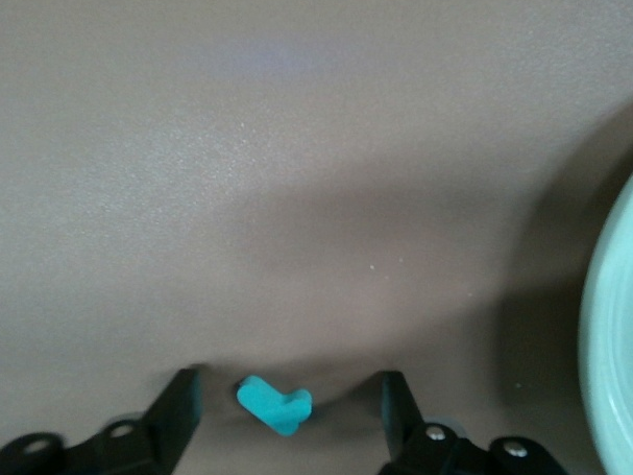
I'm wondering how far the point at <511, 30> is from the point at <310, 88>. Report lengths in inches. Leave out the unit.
2.7
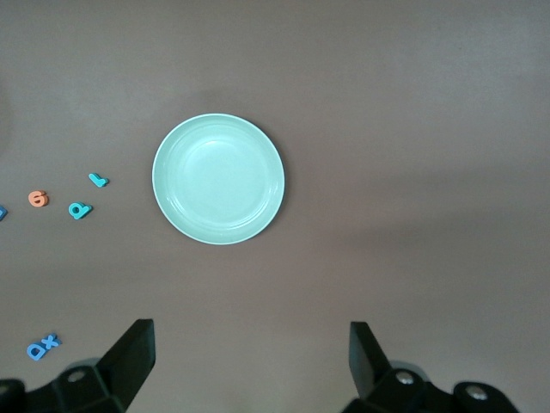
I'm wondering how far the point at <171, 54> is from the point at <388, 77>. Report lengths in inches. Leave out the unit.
12.5
